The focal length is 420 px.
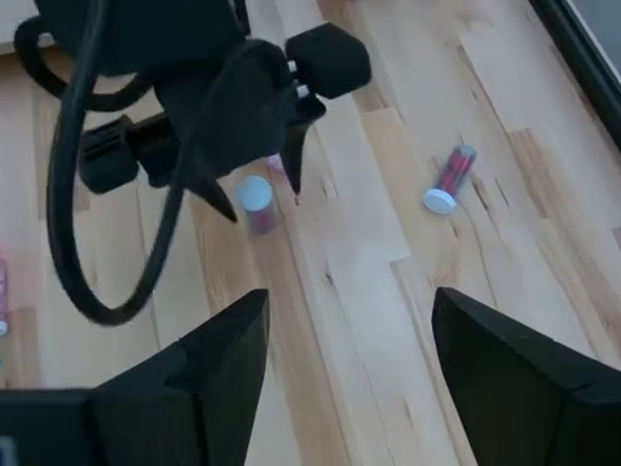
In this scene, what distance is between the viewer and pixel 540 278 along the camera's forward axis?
0.349m

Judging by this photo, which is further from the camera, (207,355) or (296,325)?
(296,325)

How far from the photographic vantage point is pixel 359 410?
315 mm

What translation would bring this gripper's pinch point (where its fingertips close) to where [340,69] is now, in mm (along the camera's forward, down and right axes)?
(139, -116, 7)

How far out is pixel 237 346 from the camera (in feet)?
0.253

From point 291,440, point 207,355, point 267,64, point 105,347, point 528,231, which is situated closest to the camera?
point 207,355

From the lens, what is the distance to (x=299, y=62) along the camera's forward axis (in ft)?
0.824

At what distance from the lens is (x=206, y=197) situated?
28.9 centimetres

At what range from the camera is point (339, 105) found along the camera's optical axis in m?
0.411

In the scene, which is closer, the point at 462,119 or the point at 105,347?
the point at 105,347

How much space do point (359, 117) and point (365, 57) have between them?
157 millimetres

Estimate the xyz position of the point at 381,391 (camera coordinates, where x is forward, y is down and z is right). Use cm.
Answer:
(32.0, 12.2, 5.4)

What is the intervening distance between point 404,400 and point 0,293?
1.106 ft

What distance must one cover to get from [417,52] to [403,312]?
27.1 centimetres

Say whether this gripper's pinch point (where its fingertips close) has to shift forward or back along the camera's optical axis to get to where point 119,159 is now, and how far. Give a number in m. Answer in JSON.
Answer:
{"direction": "forward", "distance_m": 0.132}

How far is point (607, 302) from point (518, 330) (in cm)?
33.8

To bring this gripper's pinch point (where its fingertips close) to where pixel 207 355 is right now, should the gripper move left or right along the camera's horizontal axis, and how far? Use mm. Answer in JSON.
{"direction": "left", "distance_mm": 29}

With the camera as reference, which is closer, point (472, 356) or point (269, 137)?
point (472, 356)

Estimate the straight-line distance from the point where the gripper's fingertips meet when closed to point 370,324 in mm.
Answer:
238

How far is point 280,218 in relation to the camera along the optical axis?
37.1 cm

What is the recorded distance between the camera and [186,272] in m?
0.354

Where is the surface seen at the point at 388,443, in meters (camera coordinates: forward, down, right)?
(0.307, 0.156, 0.058)

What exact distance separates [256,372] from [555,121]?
423mm

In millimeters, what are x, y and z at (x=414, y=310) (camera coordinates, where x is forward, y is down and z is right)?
(341, 63, 85)

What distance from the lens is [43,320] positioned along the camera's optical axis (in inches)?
13.42

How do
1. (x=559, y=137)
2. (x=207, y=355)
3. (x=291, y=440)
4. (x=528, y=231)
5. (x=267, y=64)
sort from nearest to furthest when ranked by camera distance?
(x=207, y=355) → (x=267, y=64) → (x=291, y=440) → (x=528, y=231) → (x=559, y=137)

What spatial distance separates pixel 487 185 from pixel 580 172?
90 millimetres
